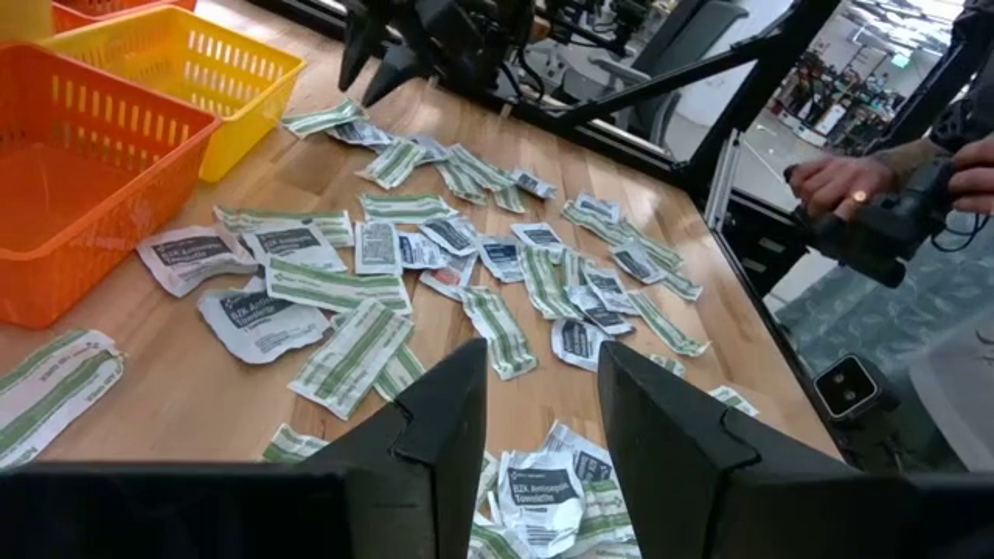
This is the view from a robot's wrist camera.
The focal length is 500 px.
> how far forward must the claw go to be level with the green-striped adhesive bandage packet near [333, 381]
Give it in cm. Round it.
It's 14 centimeters.
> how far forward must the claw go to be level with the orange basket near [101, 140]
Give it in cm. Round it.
It's 22 centimeters.
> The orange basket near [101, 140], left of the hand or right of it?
Left, judging by the image.
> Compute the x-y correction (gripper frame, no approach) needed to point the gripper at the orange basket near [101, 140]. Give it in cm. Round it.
Move 26 centimeters left and 3 centimeters up.
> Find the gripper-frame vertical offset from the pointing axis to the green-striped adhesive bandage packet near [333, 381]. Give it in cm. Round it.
It's 8 centimeters down in the gripper's frame.
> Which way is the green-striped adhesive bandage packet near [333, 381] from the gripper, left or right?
Left, no doubt.
